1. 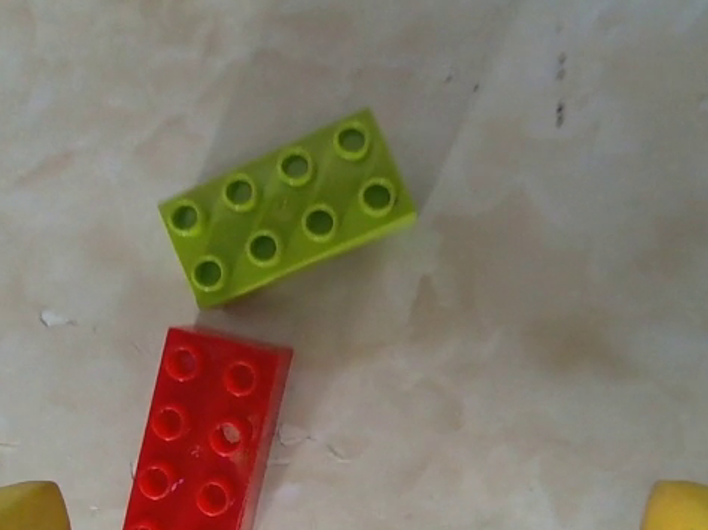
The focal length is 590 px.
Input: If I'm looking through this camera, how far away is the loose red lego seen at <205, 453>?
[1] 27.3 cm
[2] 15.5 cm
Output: 2
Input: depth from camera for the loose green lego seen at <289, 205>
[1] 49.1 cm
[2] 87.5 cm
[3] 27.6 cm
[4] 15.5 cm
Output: 4
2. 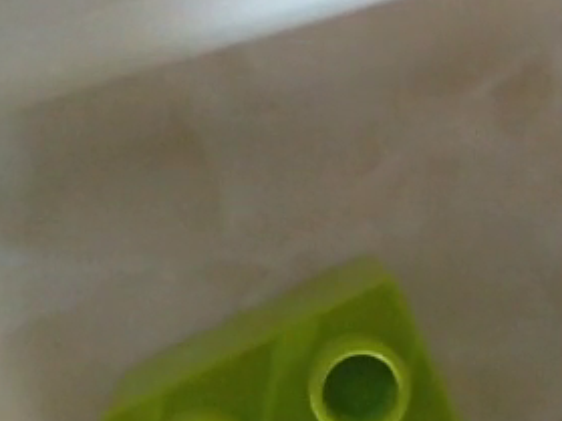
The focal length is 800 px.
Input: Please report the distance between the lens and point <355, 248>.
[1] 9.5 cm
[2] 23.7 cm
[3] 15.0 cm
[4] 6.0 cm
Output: 1
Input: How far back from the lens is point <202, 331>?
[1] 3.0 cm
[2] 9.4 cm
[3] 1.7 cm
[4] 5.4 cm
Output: 2
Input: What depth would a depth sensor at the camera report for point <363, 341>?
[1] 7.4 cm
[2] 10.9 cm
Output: 1
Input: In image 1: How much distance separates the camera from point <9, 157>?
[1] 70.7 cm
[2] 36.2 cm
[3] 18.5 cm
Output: 3
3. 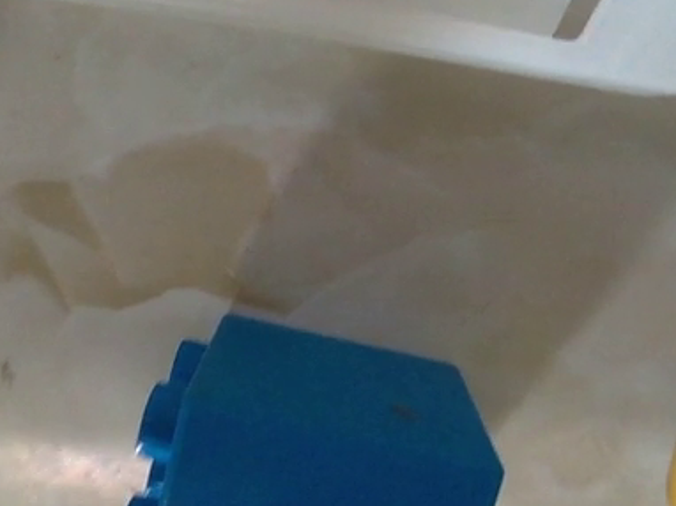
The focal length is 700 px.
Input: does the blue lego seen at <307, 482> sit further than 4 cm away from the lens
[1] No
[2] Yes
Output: 2
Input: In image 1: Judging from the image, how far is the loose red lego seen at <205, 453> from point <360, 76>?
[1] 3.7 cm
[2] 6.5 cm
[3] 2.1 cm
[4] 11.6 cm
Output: 4
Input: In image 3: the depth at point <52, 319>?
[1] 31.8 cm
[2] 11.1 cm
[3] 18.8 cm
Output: 2
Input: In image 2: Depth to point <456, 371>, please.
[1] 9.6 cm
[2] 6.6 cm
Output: 1
